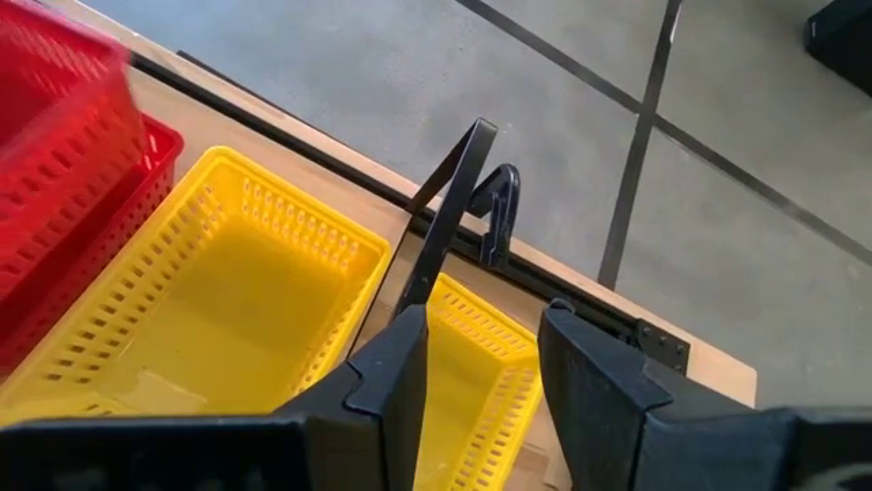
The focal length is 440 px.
Q: For the fingertips to meet the yellow basket seen at column 207, row 328, what sideways, vertical and forward/back shift is required, in inches? No need to be exact.
A: 6 inches to the left / 3 inches down / 6 inches forward
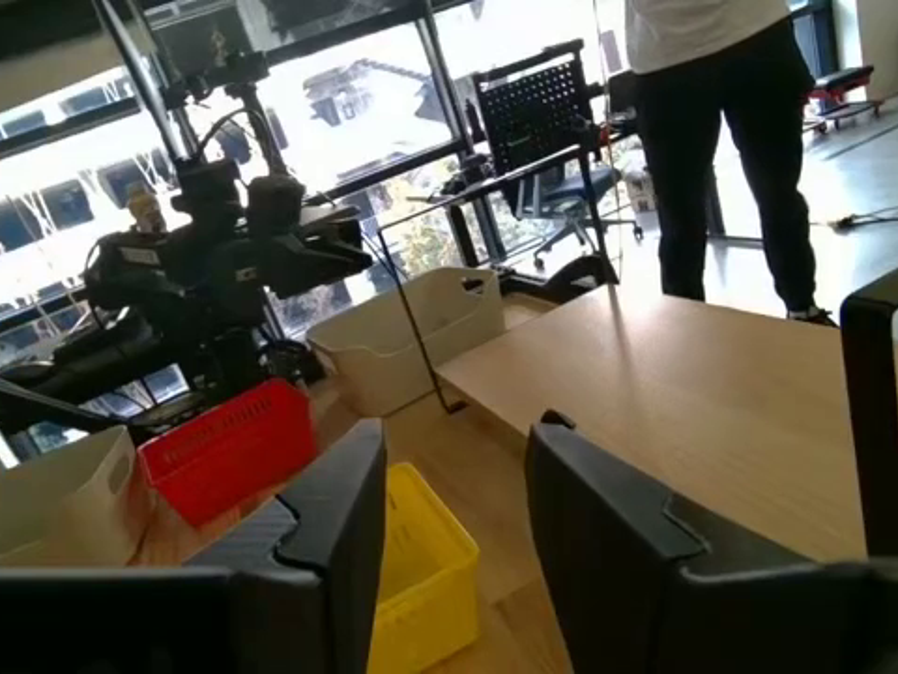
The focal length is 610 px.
Q: For the fingertips to meet the yellow basket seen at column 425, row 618, what sideways, vertical and forward/back shift is required, in inches? No need to be exact.
A: 0 inches to the left / 7 inches down / 5 inches forward
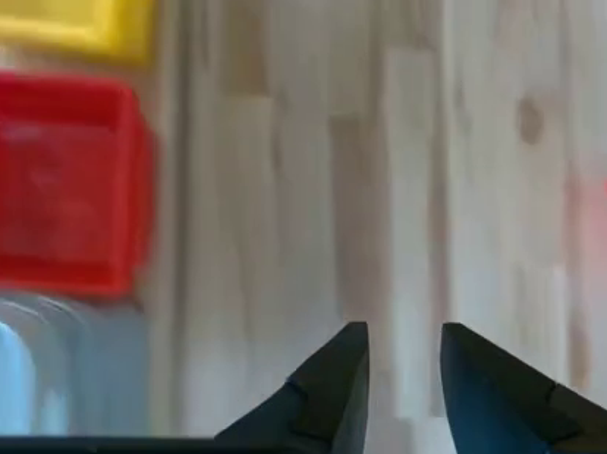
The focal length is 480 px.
Q: For the fingertips to meet the yellow basket seen at column 113, row 34, what sideways, vertical and forward/back shift is required, in inches? No need to be exact.
A: 7 inches to the left / 4 inches up / 10 inches forward
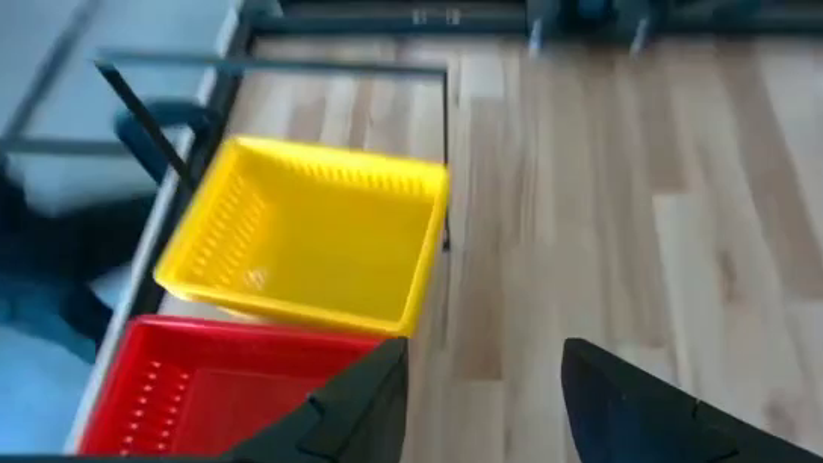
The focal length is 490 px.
Q: For the fingertips to meet the red basket seen at column 209, row 379, what sideways, vertical and forward/back shift is required, in inches? No need to be exact.
A: 7 inches to the left / 5 inches down / 8 inches forward
